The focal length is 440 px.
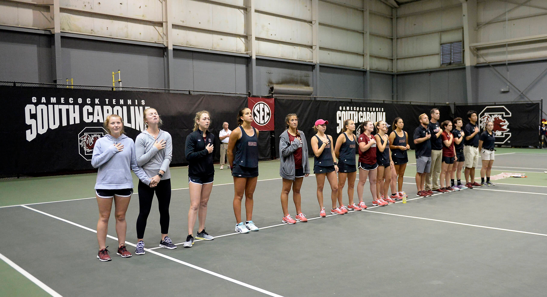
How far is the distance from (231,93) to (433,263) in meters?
14.4

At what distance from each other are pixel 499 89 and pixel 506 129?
3658 millimetres

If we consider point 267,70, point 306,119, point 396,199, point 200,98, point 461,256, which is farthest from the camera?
point 267,70

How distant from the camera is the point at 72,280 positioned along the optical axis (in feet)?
14.7

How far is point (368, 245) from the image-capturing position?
5699 mm

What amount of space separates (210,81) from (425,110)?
1299 cm

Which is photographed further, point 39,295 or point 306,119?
point 306,119

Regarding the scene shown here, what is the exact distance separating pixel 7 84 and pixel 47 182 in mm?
6580

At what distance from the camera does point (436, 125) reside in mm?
9930

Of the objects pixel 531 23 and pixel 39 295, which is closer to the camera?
pixel 39 295

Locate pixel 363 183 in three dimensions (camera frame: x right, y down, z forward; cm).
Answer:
(171, 67, 830)

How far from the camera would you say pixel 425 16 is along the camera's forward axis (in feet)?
104

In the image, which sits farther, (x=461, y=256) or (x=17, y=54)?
(x=17, y=54)

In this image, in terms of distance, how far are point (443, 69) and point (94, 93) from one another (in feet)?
81.4

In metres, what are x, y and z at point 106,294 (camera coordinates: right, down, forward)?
(-1.56, 1.36, 4.09)

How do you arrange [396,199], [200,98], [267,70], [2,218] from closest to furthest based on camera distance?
[2,218], [396,199], [200,98], [267,70]

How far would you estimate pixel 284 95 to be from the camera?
24.3 meters

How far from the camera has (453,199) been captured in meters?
9.12

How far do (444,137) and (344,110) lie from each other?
39.5 feet

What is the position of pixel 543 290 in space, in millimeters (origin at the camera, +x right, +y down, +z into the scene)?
(2504, 1318, 4059)

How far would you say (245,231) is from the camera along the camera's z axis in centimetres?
645

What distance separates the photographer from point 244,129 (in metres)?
6.38

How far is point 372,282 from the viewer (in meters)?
4.32
